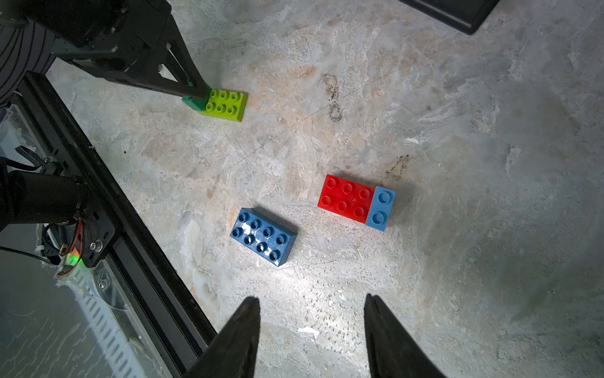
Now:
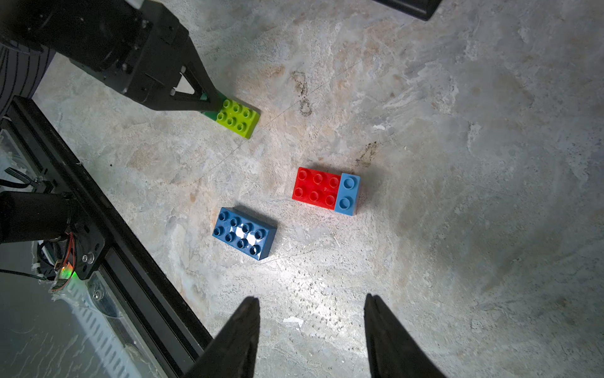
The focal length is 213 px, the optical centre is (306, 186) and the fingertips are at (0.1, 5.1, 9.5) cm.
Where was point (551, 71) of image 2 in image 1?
[600, 99]
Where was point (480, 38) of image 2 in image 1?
[526, 58]
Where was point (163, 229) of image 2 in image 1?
[176, 223]
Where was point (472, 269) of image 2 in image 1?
[503, 296]
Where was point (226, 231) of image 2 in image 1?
[244, 233]
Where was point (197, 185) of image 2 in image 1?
[214, 181]
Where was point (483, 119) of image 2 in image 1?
[525, 143]
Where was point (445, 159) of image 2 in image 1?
[481, 180]
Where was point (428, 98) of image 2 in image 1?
[467, 115]
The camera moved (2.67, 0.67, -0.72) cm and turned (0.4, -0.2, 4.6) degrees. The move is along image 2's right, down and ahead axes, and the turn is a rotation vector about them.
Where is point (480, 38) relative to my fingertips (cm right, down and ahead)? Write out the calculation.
Match in image 1: (526, 58)
Lens distortion: small
Without the rotation = (526, 58) rotated by (-0.4, 0.2, -4.6) degrees = (516, 42)
Shift in x = 516 − 480 = 36 px
Pixels from centre = 516 − 306 = 210 px
Depth = (focal length × move right − pixels from centre × move ahead) / shift = (213 × 2.67 − 210 × (-0.72)) / 36 = (568.71 − (-151.2)) / 36 = 719.91 / 36 = 20.0 cm
Right of the camera ≈ 16.3 cm
Down from the camera ≈ -13.0 cm
Offset = (right, down, depth) − fingertips = (16.3, -13.0, 20.0) − (0.1, 5.1, 9.5) = (16.2, -18.1, 10.5) cm
If I closed now, would that point be between the fingertips? no
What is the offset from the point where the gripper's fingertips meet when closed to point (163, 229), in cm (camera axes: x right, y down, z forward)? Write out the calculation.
Match in image 1: (176, 223)
Lens distortion: small
Without the rotation = (176, 223) rotated by (-0.4, 0.2, -4.6) degrees = (180, 235)
Shift in x = 180 − 163 = 17 px
Pixels from centre = 180 − 306 = -126 px
Depth = (focal length × move right − pixels from centre × move ahead) / shift = (213 × 2.67 − (-126) × (-0.72)) / 17 = (568.71 − 90.72) / 17 = 477.99 / 17 = 28.1 cm
Right of the camera ≈ -19.0 cm
Down from the camera ≈ 5.3 cm
Offset = (right, down, depth) − fingertips = (-19.0, 5.3, 28.1) − (0.1, 5.1, 9.5) = (-19.1, 0.2, 18.6) cm
If I closed now, would that point be between the fingertips? no
